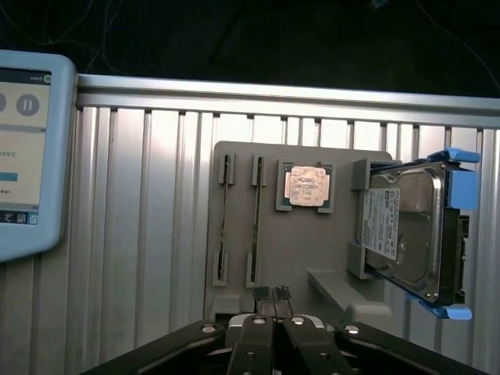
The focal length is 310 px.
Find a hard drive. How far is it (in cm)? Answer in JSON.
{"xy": [412, 234], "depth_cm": 23.7}
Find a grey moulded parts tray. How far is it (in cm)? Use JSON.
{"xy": [266, 238], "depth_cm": 35.3}
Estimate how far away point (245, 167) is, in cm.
35.3
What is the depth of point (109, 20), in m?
1.19
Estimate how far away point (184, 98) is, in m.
0.36
